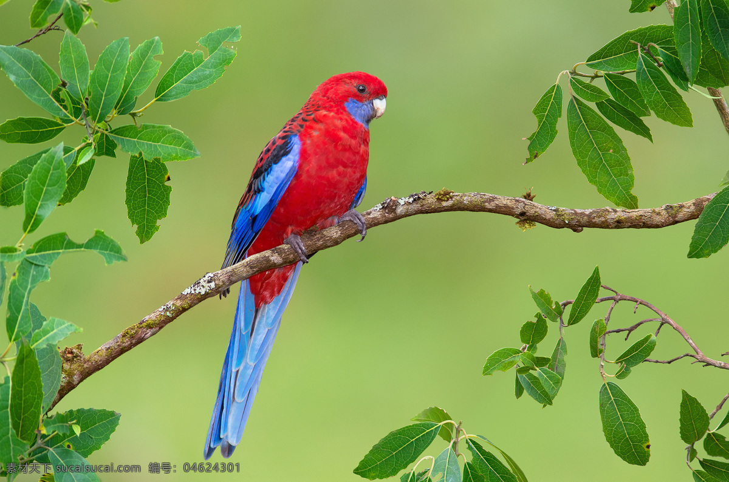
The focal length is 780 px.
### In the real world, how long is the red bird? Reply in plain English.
Looks like 0.363 m.

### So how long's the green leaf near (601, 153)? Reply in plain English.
I make the green leaf near (601, 153) about 0.089 m.

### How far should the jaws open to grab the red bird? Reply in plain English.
Looks like 0.112 m.

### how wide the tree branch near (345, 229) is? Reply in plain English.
It measures about 0.017 m.

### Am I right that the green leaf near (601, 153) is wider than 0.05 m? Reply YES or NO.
NO

